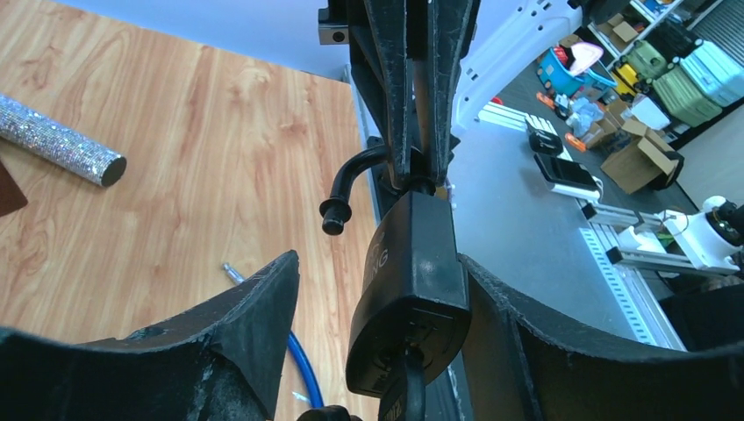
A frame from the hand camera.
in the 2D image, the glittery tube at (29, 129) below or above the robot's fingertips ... above
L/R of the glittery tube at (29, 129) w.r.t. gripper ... left
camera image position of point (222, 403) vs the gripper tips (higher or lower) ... lower
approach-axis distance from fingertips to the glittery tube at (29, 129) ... 8.6 in
